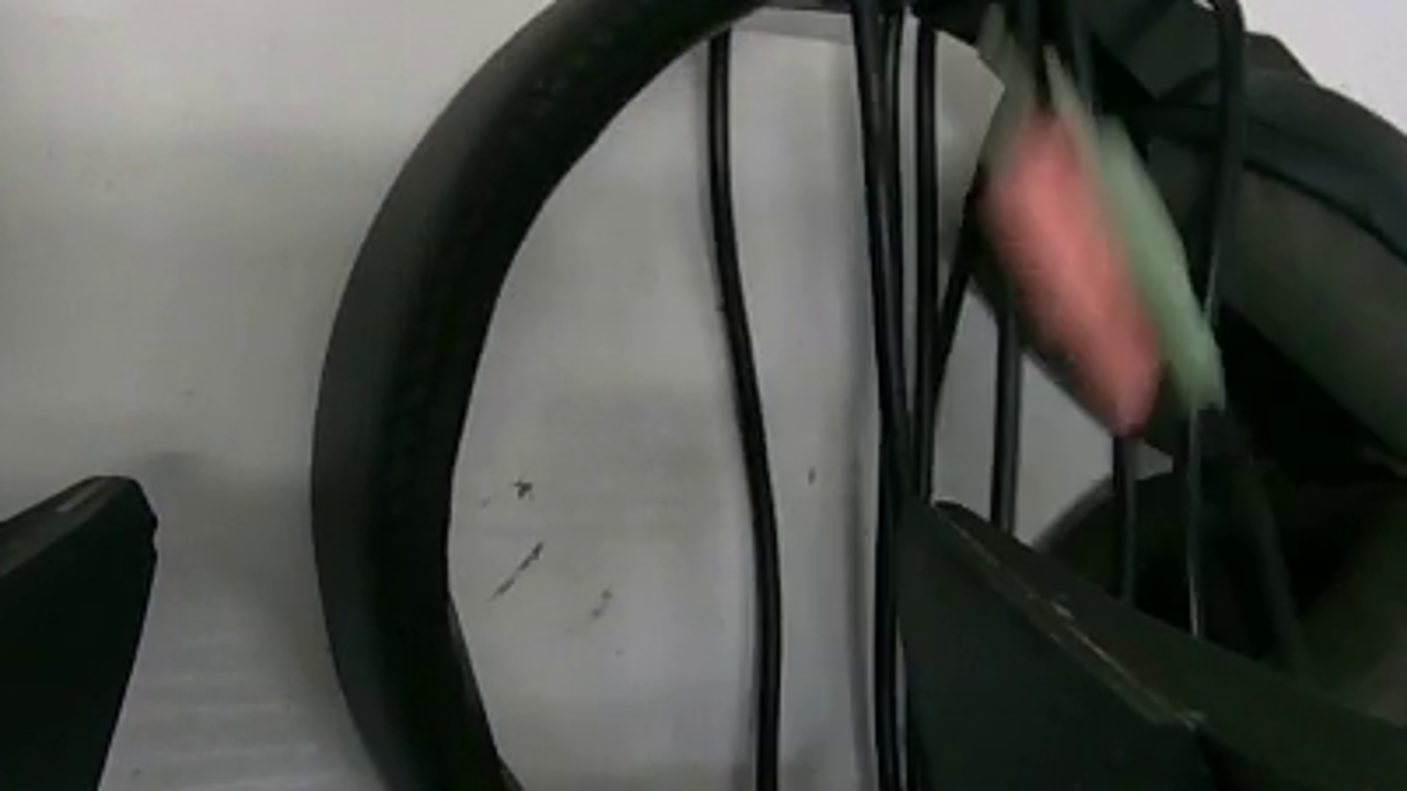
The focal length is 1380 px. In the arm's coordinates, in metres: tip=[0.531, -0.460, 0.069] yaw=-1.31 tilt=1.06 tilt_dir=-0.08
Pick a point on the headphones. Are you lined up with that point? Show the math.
Headphones: at (400, 425)
Where the gripper would land, going straight down: (368, 510)
Error right in the image ≈ -0.015 m, ignoring height (the point only appears right of the landing spot because of the viewpoint)
Error up in the image ≈ 0.010 m
Image right, in the arm's axes = (cos(yaw), sin(yaw)) = (cos(-1.31), sin(-1.31)) = (0.258, -0.966)
Image up, in the arm's axes = (-sin(yaw), cos(yaw)) = (0.966, 0.258)
Move = error right * image right + error up * image up = -0.015 * (0.258, -0.966) + 0.010 * (0.966, 0.258) = (0.006, 0.017) m
New position = tip + move = (0.531, -0.460) + (0.006, 0.017) = (0.537, -0.443) m
Distance to move = sqrt(0.006^2 + 0.017^2) = 0.018 m
Lined up (within 0.02 m)? 0.018 < 0.02, so yes
